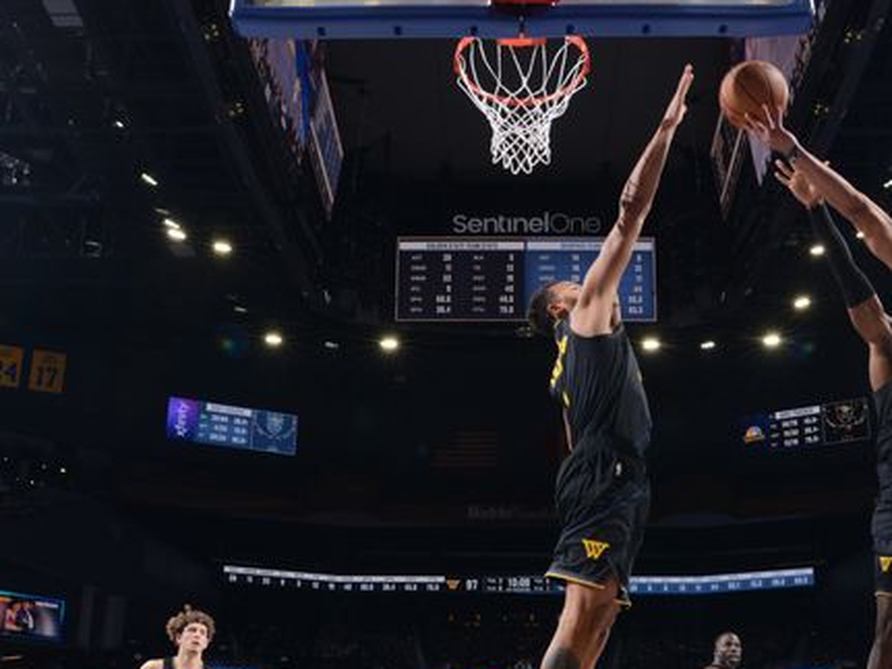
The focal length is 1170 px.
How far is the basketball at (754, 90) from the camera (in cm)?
500.4
